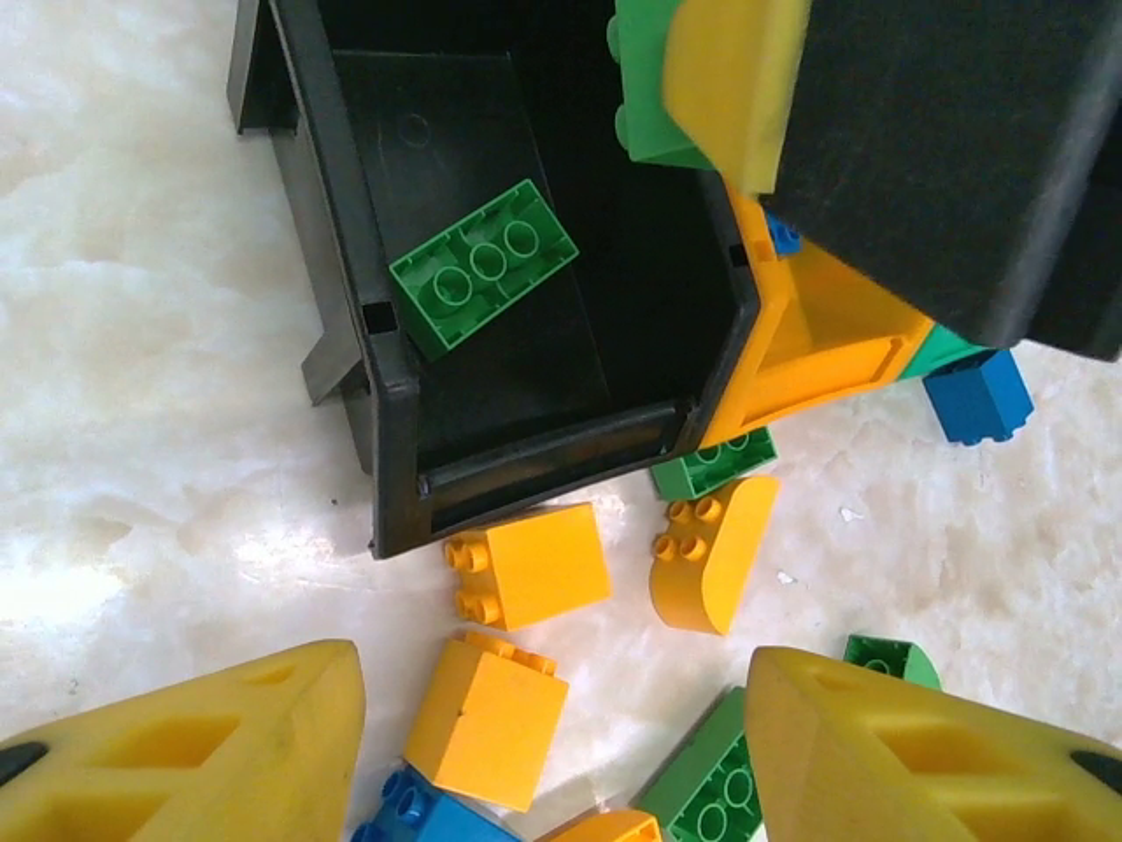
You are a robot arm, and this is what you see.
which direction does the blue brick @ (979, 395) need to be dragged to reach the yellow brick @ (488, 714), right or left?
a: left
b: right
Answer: a
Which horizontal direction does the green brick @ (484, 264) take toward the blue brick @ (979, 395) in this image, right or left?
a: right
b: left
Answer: a
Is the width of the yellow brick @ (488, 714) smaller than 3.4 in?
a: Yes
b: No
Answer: a
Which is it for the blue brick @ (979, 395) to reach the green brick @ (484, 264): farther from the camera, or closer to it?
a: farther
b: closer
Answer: b
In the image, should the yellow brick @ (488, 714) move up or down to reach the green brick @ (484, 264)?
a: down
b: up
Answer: b
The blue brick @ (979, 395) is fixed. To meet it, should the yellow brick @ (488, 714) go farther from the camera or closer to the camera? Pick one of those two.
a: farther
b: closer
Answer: a
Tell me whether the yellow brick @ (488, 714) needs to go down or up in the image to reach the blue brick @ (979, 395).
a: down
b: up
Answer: b
